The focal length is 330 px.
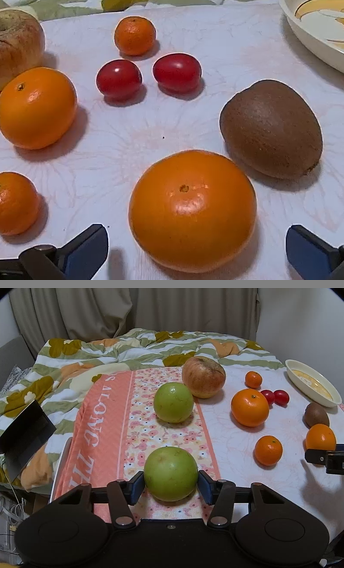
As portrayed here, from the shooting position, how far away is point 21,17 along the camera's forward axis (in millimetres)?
255

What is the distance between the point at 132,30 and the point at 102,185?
5.40 inches

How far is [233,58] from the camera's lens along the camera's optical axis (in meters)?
0.270

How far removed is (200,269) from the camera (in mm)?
140

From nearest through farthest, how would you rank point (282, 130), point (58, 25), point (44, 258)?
point (44, 258) → point (282, 130) → point (58, 25)

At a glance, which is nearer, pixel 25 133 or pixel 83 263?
pixel 83 263

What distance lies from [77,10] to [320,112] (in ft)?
2.158

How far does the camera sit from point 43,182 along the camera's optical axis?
8.12 inches

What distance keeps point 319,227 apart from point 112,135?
0.475 feet

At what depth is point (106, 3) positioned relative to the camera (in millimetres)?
722

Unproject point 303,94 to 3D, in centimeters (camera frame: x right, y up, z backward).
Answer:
(9.8, 3.5, -23.6)

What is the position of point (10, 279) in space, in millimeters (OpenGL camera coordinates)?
(-47, -39, -83)

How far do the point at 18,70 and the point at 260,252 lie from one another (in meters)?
0.225

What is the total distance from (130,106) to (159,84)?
0.031 m

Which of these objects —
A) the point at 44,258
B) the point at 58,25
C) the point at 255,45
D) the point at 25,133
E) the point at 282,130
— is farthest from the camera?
the point at 58,25

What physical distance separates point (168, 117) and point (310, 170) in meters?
0.104

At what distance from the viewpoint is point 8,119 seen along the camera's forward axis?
20.0 cm

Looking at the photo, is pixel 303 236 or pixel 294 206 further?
pixel 294 206

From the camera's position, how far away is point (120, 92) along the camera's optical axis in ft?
0.772

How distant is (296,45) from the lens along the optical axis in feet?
0.909

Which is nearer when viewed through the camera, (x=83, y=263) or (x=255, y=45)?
(x=83, y=263)

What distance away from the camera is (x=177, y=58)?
23.6 cm

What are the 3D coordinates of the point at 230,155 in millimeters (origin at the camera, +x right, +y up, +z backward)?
(36, -10, -206)
